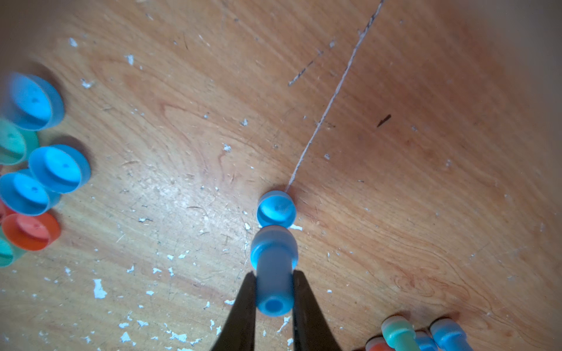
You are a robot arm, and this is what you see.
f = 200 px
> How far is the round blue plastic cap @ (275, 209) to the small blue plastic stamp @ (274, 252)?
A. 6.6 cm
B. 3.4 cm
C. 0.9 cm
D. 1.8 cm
B
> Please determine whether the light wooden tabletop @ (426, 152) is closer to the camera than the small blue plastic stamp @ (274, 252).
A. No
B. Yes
A
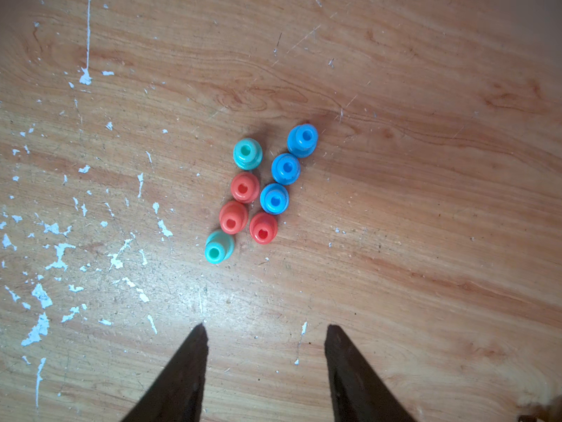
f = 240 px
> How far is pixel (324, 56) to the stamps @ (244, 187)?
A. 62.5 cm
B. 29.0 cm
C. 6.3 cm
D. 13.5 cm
D
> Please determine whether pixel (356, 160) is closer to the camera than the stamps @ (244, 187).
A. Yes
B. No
B
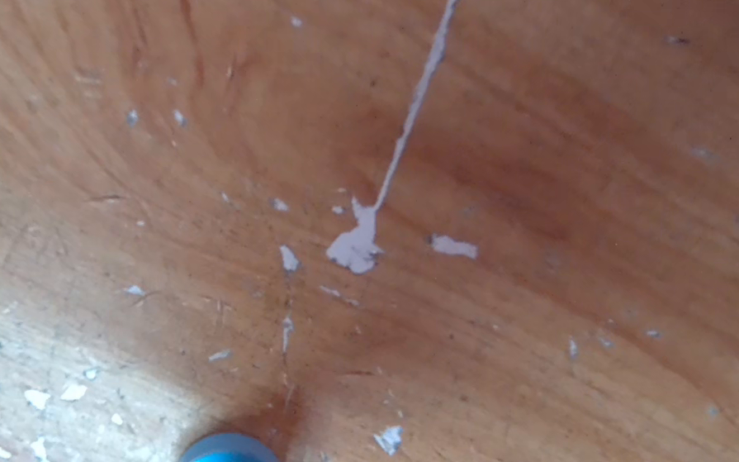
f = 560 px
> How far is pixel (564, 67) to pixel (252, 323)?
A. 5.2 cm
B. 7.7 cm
B
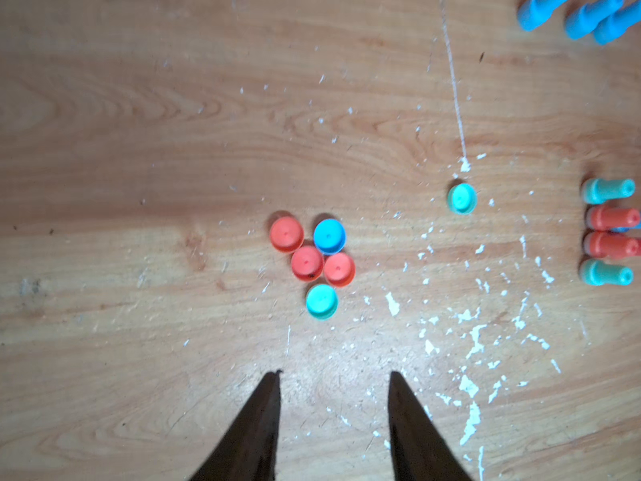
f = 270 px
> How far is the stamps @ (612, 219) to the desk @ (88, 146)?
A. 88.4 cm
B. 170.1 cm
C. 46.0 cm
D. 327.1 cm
C
